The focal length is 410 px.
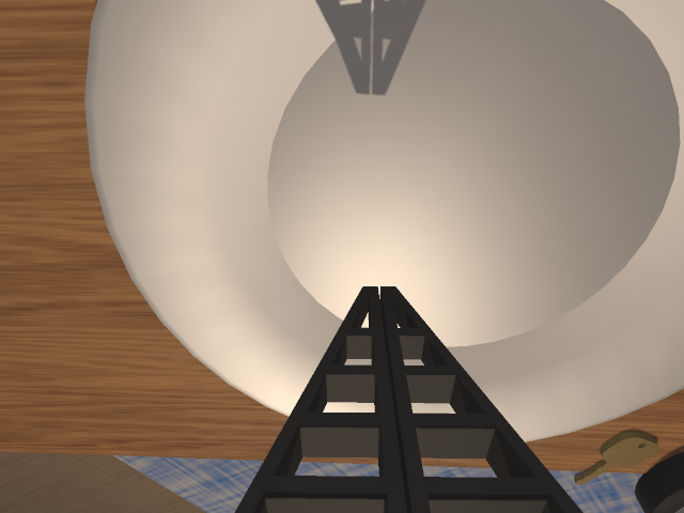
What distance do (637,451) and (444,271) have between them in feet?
0.58

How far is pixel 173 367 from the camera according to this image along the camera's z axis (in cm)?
22.2

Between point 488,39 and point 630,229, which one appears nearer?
point 488,39

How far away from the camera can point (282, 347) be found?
192mm

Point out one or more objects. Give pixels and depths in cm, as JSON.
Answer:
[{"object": "plate", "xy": [404, 187], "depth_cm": 15.4}, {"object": "key", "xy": [621, 453], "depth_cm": 24.0}]

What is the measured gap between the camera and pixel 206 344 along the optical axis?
0.18 meters

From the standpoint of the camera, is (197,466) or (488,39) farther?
(197,466)

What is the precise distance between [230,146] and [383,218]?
6.3cm

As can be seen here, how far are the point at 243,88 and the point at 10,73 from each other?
8.4cm

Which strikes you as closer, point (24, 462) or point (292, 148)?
point (292, 148)

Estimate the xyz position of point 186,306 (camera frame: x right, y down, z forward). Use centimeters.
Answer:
(-6.5, 2.1, 17.2)

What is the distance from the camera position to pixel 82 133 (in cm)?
15.3

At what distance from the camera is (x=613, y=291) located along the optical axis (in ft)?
0.57

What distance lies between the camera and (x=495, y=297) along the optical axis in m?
0.18

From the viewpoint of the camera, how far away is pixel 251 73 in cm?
13.0

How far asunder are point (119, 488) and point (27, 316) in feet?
8.42

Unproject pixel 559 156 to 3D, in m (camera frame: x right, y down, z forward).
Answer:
(0.077, -0.035, 0.145)

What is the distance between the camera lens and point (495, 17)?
0.12 m
